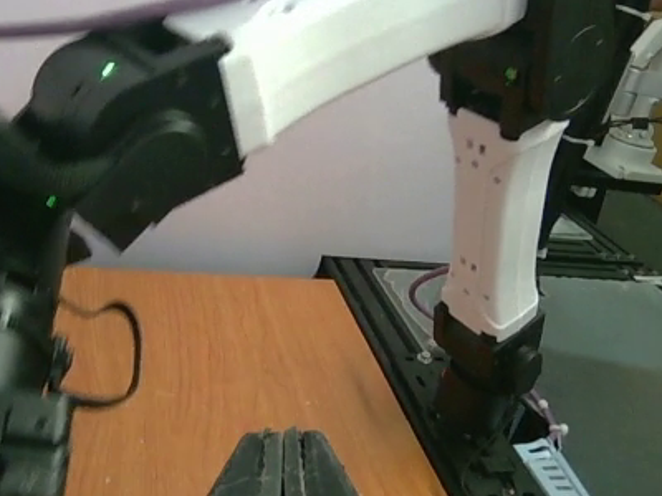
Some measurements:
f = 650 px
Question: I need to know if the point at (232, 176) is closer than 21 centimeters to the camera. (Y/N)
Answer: N.

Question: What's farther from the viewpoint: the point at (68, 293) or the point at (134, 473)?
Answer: point at (68, 293)

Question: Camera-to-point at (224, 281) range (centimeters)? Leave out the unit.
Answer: 77.4

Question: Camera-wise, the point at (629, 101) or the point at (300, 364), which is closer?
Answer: point at (300, 364)

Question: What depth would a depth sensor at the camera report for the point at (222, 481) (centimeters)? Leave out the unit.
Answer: 7.5

